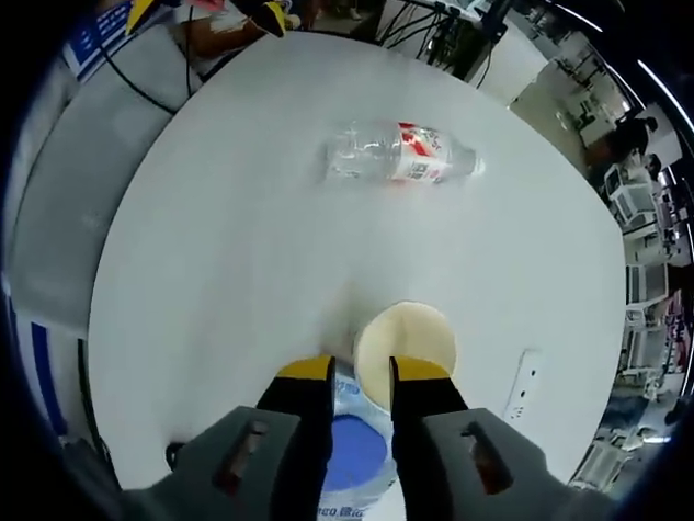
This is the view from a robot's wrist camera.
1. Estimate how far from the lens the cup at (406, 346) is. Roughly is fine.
Roughly 12 cm.
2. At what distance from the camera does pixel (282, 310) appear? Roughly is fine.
Roughly 20 cm.
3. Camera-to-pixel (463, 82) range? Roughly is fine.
Roughly 31 cm.
